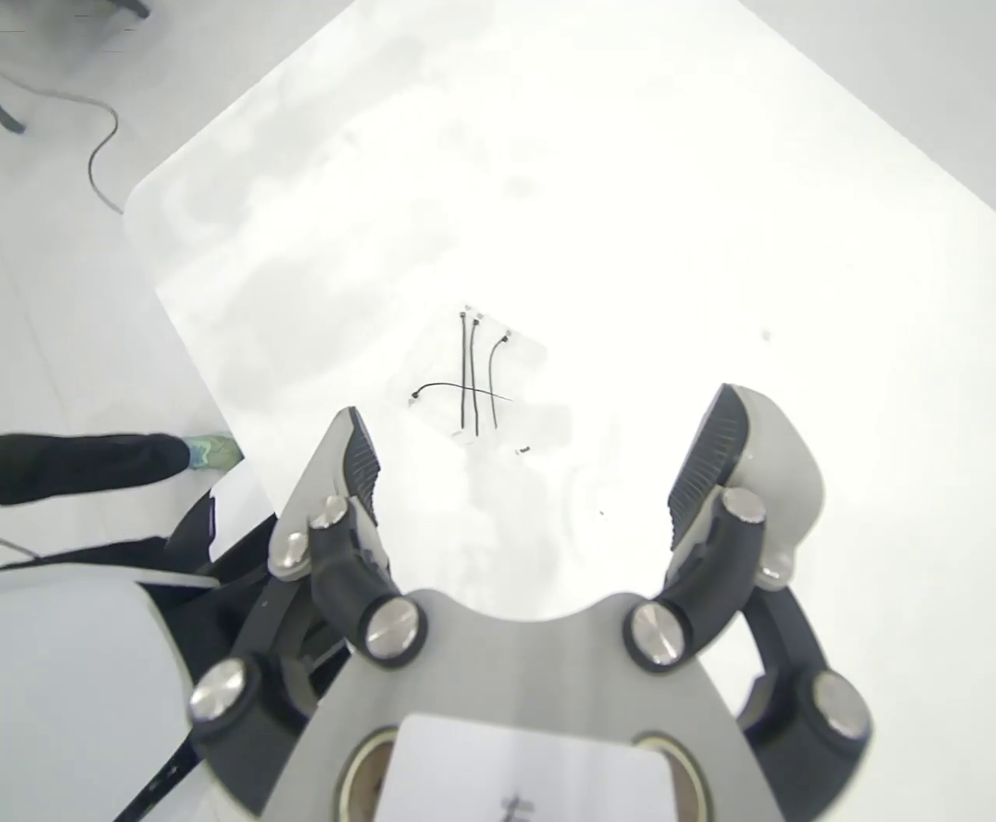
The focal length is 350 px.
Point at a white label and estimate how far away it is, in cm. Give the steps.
Location: (451, 769)
Edge pixels: (389, 768), (668, 768)
Span in pixels = 668 − 389 = 279 px
Physical span ≈ 3.6 cm
Depth = focal length × physical span ÷ span in pixels = 350 × 3.6 ÷ 279 = 4.5 cm
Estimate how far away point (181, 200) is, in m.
0.362
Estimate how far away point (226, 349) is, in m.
0.332
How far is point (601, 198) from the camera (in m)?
0.300
